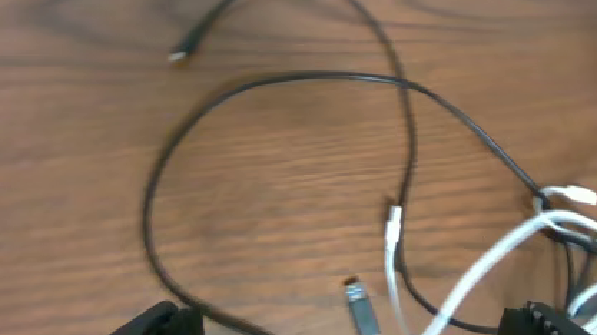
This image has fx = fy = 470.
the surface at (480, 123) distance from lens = 0.392 m
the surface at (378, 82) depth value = 0.387 m
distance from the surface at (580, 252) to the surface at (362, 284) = 0.198 m
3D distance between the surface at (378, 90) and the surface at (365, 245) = 0.129 m
